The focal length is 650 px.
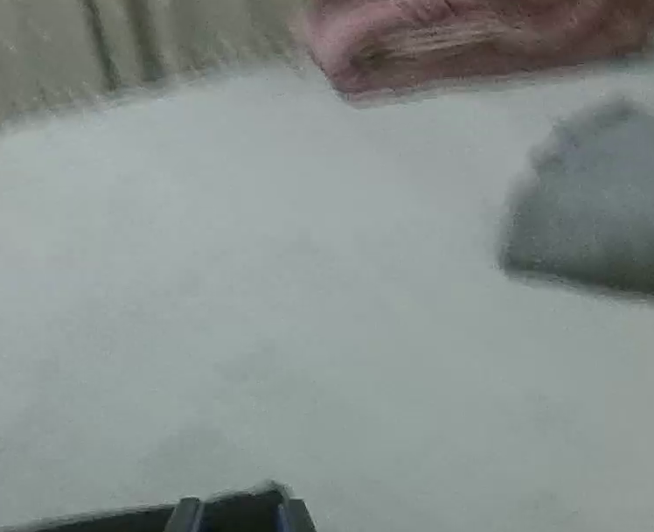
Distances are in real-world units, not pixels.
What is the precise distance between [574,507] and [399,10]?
0.734 m

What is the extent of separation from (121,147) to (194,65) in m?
1.552

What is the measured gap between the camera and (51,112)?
2.232 m

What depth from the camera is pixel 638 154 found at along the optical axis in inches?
12.31

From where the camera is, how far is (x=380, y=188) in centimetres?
46.0

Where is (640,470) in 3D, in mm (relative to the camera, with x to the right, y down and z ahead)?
(99, 59, 178)

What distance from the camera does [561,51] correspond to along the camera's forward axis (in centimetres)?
79.8

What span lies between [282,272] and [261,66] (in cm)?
108.9

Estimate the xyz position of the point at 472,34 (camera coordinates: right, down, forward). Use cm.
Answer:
(19.1, -29.9, 78.8)

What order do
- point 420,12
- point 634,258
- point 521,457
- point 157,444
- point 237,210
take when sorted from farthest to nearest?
point 420,12
point 237,210
point 634,258
point 157,444
point 521,457

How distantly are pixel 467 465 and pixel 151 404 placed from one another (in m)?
0.130

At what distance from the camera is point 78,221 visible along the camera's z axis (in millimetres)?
522

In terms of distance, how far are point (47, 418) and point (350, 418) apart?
132mm

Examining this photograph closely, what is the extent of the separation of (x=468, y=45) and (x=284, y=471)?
71.8 centimetres

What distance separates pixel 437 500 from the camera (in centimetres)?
18.3

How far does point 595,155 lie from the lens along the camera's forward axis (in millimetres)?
324

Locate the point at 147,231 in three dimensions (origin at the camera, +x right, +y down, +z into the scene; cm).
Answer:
(-13.0, -2.7, 46.4)

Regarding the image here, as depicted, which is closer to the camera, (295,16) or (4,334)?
(4,334)

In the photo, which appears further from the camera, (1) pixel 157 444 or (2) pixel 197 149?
(2) pixel 197 149

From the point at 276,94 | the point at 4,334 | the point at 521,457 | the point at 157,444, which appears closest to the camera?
the point at 521,457

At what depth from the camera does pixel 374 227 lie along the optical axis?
1.291ft

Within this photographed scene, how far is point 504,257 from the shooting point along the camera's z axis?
31.4cm

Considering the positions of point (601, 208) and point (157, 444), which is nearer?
point (157, 444)
